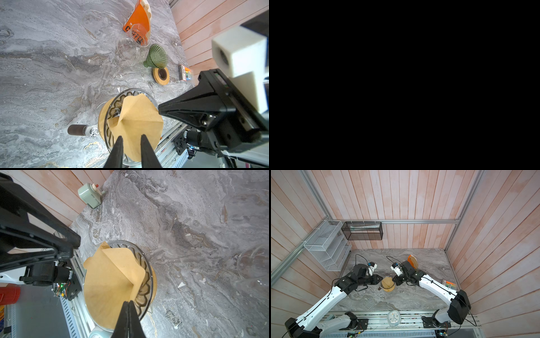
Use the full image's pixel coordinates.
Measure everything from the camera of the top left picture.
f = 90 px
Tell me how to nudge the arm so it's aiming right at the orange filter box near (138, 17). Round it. 0.03 m to the right; 0.14 m up
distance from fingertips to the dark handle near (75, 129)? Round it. 0.16 m
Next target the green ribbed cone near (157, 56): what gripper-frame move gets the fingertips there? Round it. 0.11 m to the right; 0.01 m up; 0.35 m forward
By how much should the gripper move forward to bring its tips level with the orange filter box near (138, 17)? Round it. 0.35 m
